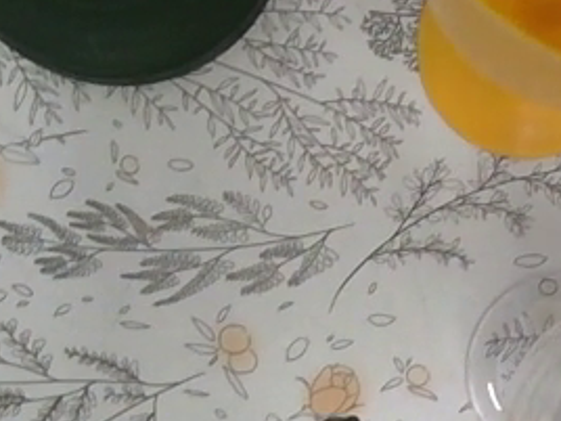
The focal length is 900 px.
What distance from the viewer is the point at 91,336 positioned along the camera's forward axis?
1.076ft

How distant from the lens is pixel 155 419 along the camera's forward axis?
1.062 ft

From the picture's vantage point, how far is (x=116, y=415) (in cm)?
32.6

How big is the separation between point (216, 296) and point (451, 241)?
0.08 meters

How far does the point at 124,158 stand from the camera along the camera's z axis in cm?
32.8

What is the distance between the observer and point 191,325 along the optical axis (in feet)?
1.06

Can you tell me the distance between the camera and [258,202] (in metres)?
0.32

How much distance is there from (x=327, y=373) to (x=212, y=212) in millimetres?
67

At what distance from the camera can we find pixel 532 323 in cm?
30.6

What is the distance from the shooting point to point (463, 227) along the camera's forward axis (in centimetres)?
31.1

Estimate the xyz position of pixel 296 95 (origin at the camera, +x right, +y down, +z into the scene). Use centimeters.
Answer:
(0.7, -3.9, 32.1)

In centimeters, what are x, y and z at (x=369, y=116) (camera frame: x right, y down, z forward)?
(3.1, -3.2, 31.7)

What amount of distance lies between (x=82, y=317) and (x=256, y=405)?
64 mm

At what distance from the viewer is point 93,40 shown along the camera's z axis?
1.048 feet

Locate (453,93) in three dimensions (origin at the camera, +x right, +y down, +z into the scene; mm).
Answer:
(59, -40, 311)
